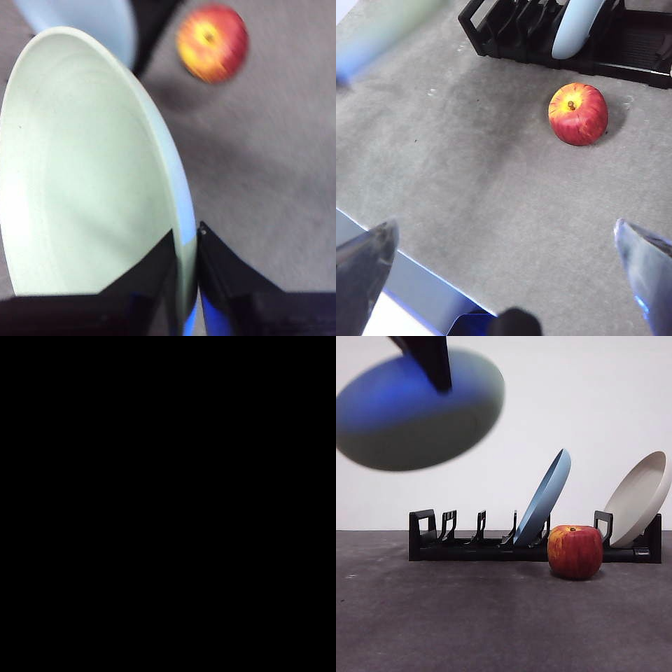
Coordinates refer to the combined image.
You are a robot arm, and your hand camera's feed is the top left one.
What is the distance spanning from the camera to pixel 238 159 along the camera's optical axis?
1.098ft

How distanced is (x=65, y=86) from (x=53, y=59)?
1.6cm

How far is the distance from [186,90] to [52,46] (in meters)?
0.227

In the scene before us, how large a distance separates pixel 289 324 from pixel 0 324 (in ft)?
0.156

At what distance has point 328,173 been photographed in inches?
11.54

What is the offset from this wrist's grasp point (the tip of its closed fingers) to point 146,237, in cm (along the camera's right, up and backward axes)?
(-2.0, -0.9, -3.3)

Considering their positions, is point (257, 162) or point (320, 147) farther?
point (257, 162)

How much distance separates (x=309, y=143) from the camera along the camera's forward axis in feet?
1.002

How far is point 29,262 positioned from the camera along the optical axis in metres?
0.225

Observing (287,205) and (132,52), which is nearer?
(287,205)

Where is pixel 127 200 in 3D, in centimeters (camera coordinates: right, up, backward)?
(-2.2, -1.8, -17.5)

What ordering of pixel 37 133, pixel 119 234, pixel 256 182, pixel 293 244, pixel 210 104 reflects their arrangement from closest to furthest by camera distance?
pixel 119 234
pixel 37 133
pixel 293 244
pixel 256 182
pixel 210 104

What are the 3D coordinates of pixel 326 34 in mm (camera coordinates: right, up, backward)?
(163, 138, -321)

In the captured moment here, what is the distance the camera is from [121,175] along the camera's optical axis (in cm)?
17.5

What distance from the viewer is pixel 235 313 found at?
6.2 cm

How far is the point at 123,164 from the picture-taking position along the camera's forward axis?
172mm

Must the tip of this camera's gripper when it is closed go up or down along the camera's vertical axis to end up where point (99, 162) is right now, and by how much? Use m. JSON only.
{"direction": "up", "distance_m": 0.030}

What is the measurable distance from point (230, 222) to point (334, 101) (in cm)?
16.0

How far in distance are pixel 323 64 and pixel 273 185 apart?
133 mm

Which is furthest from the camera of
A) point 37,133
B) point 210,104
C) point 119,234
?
point 210,104

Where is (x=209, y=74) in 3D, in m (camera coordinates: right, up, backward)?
(0.042, 0.096, -0.322)

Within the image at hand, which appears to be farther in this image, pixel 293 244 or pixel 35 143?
pixel 293 244

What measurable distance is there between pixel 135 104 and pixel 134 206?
75 millimetres

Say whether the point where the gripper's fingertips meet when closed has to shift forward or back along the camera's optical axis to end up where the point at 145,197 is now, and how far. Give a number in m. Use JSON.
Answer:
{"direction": "forward", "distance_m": 0.030}

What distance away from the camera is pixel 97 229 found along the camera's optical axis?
197 millimetres

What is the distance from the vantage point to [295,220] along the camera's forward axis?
0.300 metres

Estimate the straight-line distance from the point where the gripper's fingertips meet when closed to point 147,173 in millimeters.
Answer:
39
